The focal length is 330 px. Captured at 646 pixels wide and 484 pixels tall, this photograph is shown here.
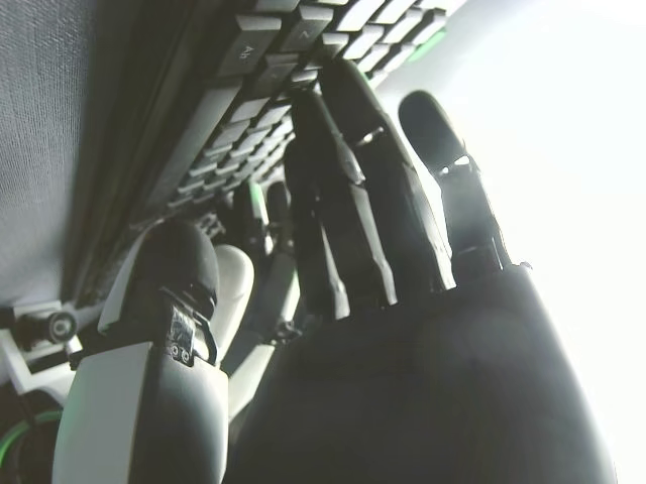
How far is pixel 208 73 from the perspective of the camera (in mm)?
93
